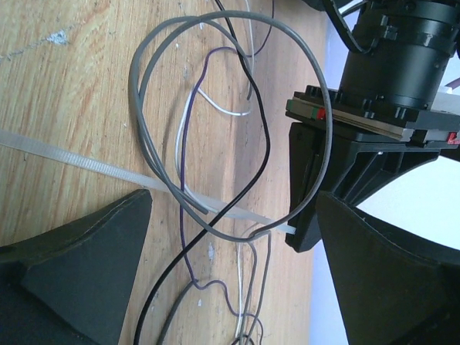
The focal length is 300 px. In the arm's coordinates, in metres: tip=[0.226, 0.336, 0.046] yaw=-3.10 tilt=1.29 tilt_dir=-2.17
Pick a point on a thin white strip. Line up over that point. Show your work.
Thin white strip: pixel (19, 142)
Where the gripper would land: (179, 195)
Gap right in the image ~ -0.074 m
Gap up in the image ~ 0.025 m
Image right, in the arm's axes = (cos(yaw), sin(yaw)) = (cos(-3.10), sin(-3.10)) = (-0.999, -0.042)
Image up, in the arm's axes = (-sin(yaw), cos(yaw)) = (0.042, -0.999)
Move = gap right * image right + gap up * image up = -0.074 * (-0.999, -0.042) + 0.025 * (0.042, -0.999) = (0.075, -0.022) m
New position = tip + move = (0.226, 0.336) + (0.075, -0.022) = (0.301, 0.314) m
Length of the move = sqrt(0.075**2 + (-0.022)**2) = 0.078 m
Already lined up (within 0.02 m)? 0.078 >= 0.02, so no
